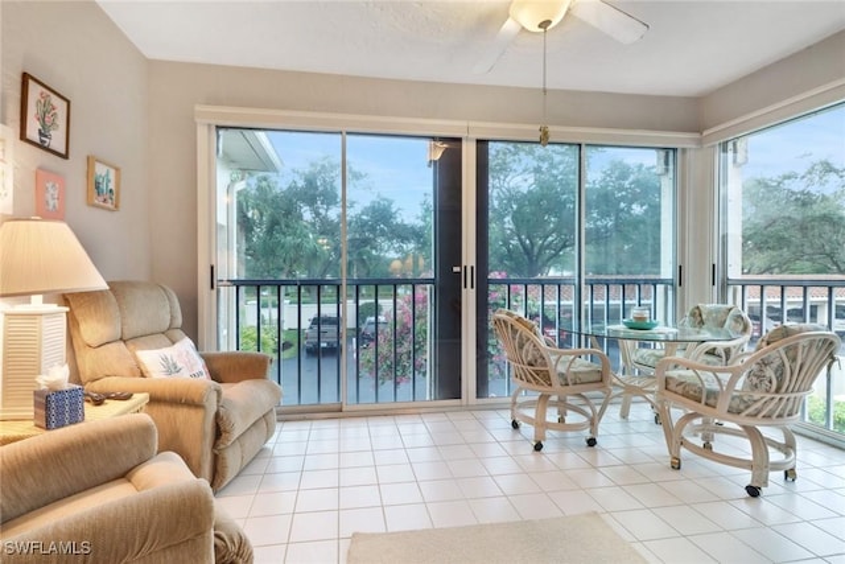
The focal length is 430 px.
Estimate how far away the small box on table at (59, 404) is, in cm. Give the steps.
Edge pixels: (34, 406), (84, 406)
Actual size ~ 17.6 cm
Size in pixels = 84 - 34 = 50 px
Depth = focal length * actual size / size in pixels = 430 * 17.6 / 50 = 151.4 cm
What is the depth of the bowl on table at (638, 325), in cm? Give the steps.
Edge pixels: (623, 324), (657, 325)
Actual size ~ 22.7 cm
Size in pixels = sqrt((657 - 623)**2 + (325 - 324)**2) = 34 px
Depth = focal length * actual size / size in pixels = 430 * 22.7 / 34 = 287.1 cm
